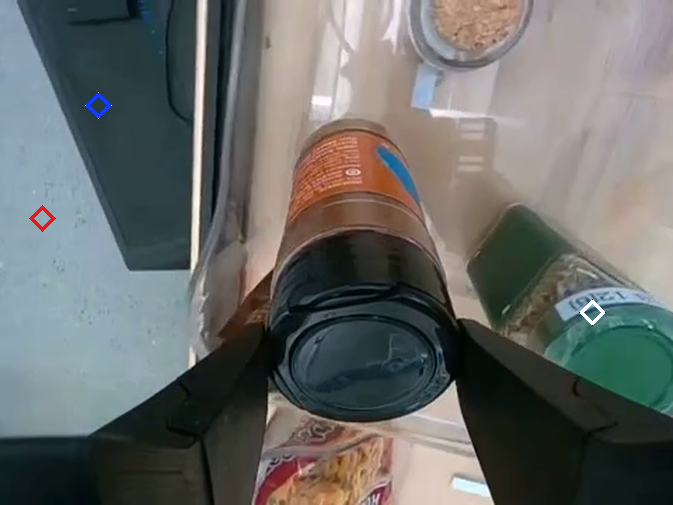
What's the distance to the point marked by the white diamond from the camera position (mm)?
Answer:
~120 mm
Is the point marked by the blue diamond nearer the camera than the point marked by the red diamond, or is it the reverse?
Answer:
the point marked by the blue diamond
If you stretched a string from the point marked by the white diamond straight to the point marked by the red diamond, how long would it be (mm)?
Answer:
~1349 mm
